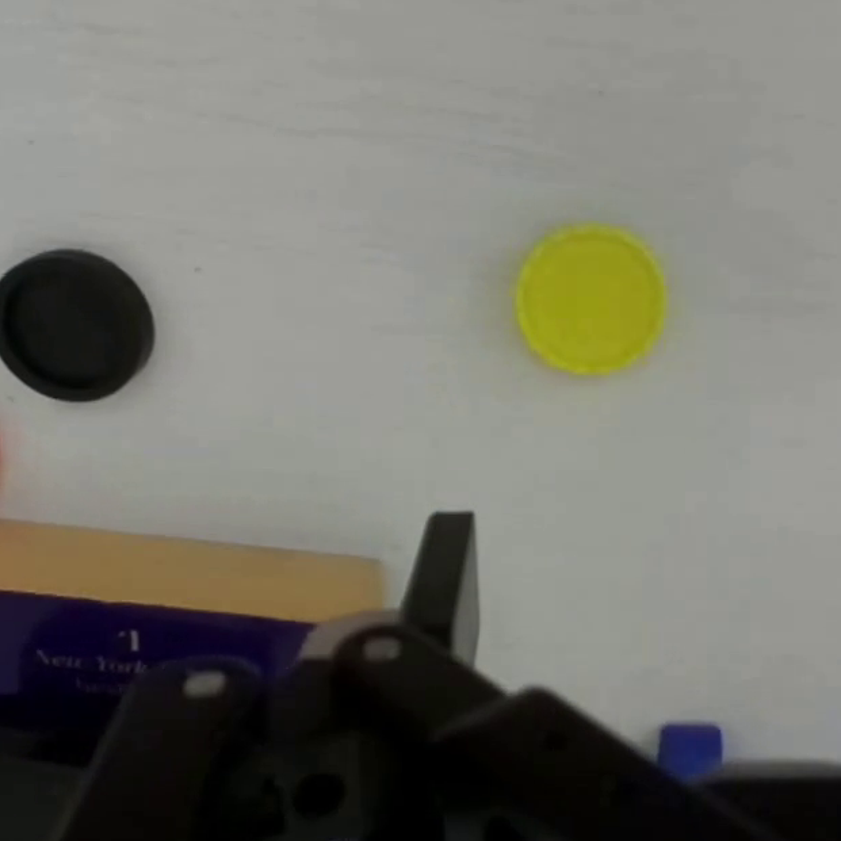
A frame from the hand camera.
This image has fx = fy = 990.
Which direction, left or right as seen by the camera, moves the black disc seen at (71, 312) horizontally farther from the yellow disc seen at (588, 298)?
A. right
B. left
B
If this image were split down the middle into two tiles, which tile would hold the black disc seen at (71, 312), left or right?
A. right
B. left
B
